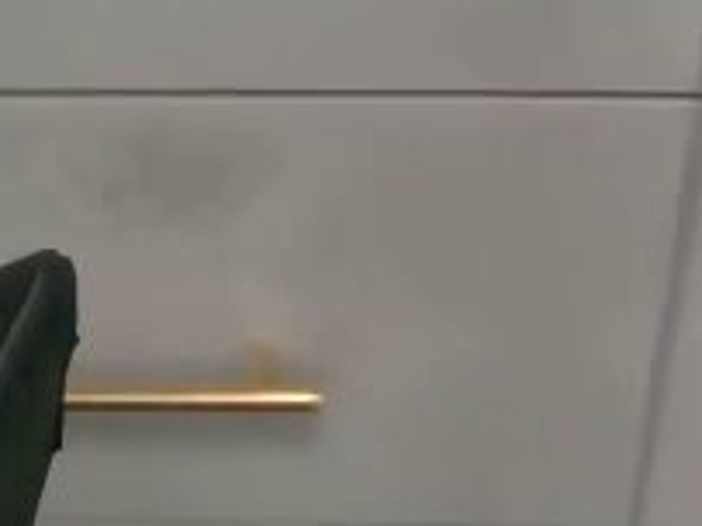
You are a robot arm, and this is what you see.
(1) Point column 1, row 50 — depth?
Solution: 359 millimeters
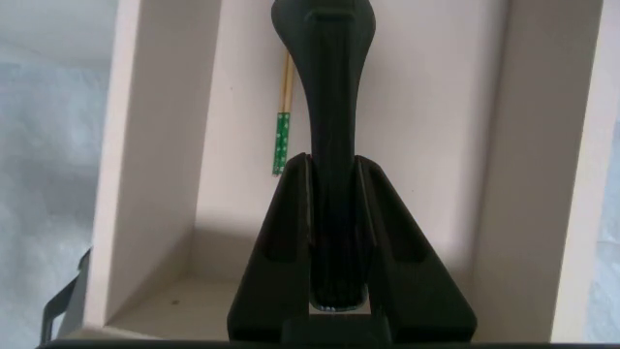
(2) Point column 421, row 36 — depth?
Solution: 377 millimeters
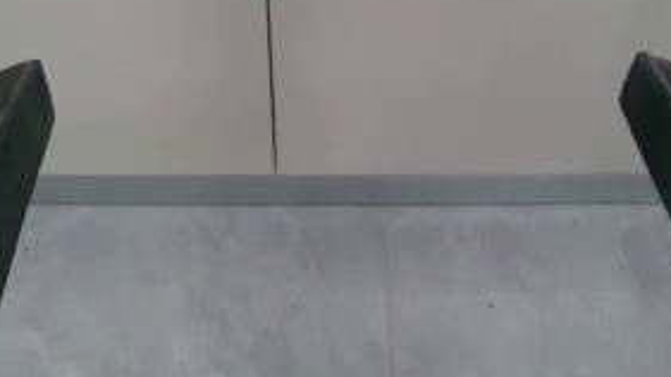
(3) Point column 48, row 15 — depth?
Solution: 691 millimeters
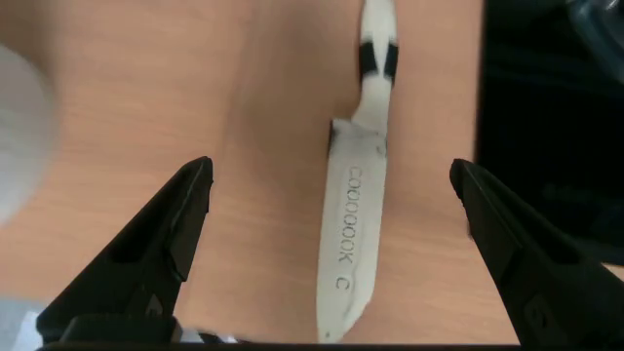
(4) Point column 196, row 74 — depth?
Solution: 270 millimeters
